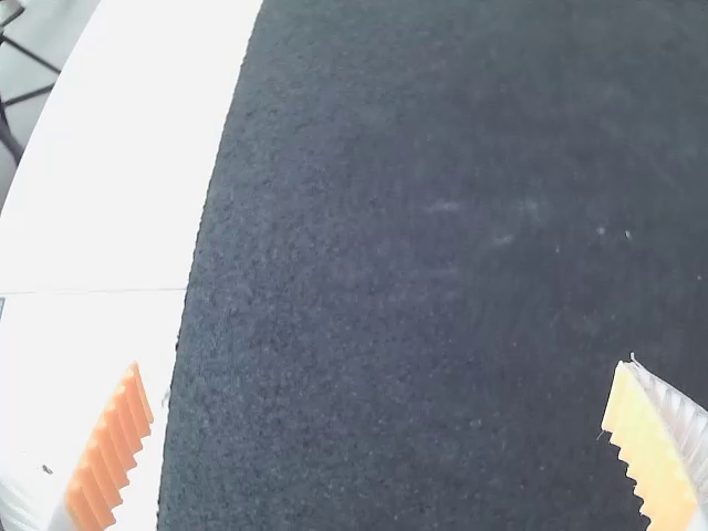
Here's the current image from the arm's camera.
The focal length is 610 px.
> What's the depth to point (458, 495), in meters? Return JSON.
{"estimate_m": 0.329}
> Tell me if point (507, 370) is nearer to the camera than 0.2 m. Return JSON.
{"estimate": false}
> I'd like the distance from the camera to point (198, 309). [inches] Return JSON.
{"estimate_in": 15.9}
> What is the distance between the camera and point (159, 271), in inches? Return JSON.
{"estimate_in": 17.3}
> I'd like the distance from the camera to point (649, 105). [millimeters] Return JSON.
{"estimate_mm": 440}
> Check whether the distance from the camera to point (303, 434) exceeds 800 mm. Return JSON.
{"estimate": false}
